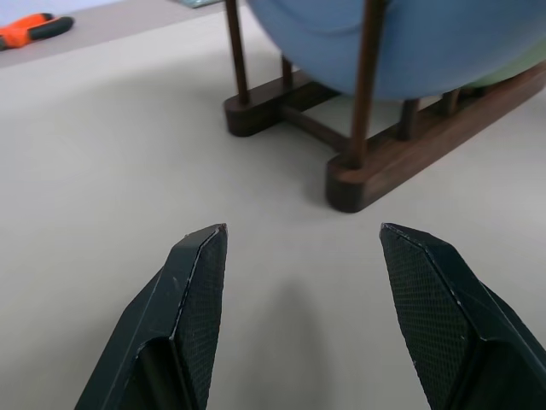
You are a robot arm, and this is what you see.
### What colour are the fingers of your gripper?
Black

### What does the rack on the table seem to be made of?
Dark wood

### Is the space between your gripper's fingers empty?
Yes, it's empty

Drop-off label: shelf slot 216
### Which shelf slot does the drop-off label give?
Slot 216

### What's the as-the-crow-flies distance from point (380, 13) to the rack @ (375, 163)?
2.7 inches.

